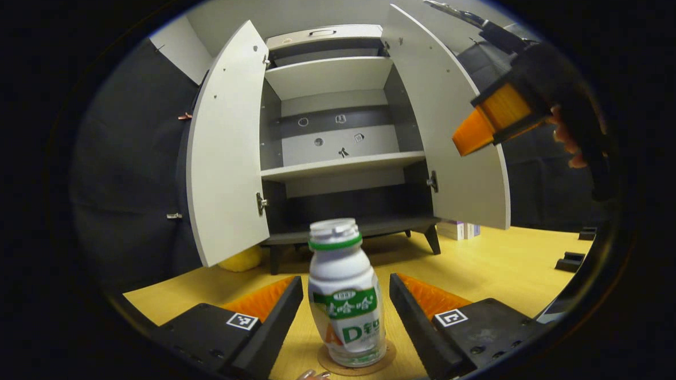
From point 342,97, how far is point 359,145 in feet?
0.91

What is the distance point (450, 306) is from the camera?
7.3 centimetres

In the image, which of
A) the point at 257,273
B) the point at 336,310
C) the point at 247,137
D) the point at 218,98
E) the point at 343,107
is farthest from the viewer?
the point at 343,107

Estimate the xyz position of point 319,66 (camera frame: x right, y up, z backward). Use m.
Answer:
(-0.070, 0.513, -0.529)

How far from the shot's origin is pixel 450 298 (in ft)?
0.27

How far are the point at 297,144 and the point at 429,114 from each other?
1.762 ft

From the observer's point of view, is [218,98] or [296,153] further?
[296,153]

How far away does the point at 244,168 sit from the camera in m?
0.41

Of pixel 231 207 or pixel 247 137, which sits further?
pixel 247 137

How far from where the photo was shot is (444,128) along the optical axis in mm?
346

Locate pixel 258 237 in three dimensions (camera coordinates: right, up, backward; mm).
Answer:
(-202, -137, -423)

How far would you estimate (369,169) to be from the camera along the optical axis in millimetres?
608

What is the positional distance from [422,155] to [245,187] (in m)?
0.47

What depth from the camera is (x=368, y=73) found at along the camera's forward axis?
589mm

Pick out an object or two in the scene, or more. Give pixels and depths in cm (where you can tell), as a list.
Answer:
- round coaster [359,371]
- cabinet [338,77]: 61.2 cm
- yoghurt-drink bottle [346,294]: 11.3 cm

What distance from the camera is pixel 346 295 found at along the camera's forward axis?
0.370 ft

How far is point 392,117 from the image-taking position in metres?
0.69

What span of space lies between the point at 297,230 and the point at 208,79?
0.54 m
